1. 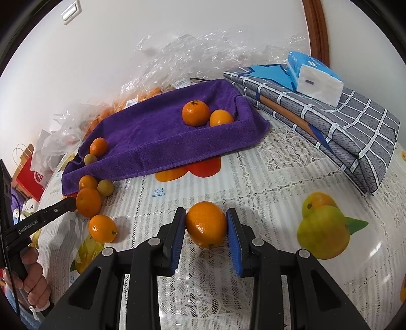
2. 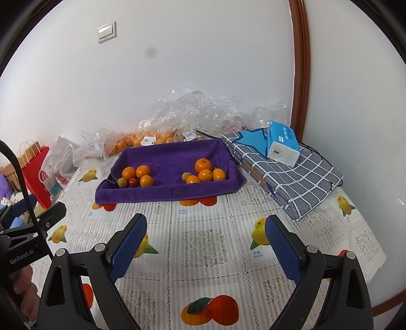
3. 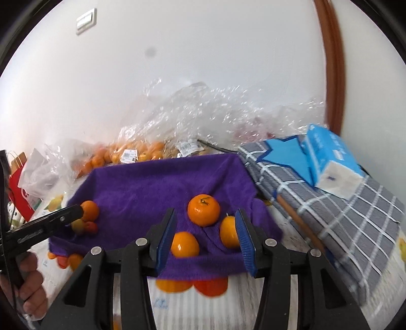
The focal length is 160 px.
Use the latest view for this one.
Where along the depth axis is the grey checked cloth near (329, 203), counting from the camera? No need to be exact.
17 cm

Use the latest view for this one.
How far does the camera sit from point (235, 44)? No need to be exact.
32 cm

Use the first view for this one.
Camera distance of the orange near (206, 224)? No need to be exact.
10 cm

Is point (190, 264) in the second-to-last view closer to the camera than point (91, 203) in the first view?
no

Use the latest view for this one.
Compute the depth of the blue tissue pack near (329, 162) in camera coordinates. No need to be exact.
17 cm

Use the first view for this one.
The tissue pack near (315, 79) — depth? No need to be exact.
17 cm

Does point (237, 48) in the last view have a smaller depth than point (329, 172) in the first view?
no

